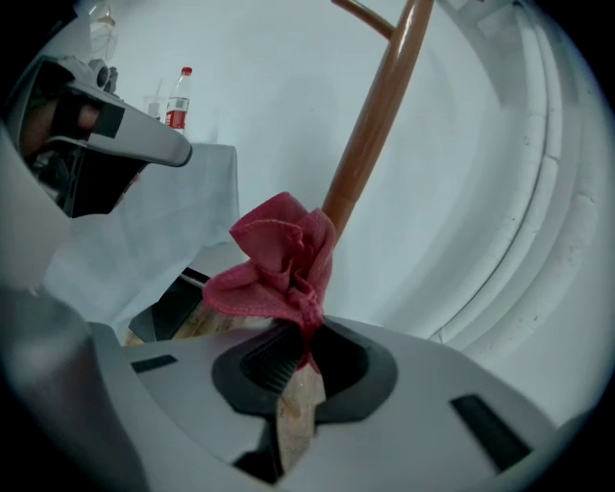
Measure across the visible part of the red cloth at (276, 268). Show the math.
Physical size ≈ 8.2 cm
Opposite edges: (258, 317), (300, 205)
Size in the image = sqrt((300 - 258)^2 + (317 - 205)^2) = 120 px
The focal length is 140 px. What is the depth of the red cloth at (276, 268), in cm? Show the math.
Distance = focal length * physical size / size in the image = 140 * 8.2 / 120 = 9.6 cm
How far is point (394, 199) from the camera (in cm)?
34.0
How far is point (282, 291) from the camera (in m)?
0.097
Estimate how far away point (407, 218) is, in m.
0.354
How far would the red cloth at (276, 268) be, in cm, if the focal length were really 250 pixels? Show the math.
Distance = focal length * physical size / size in the image = 250 * 8.2 / 120 = 17.1 cm
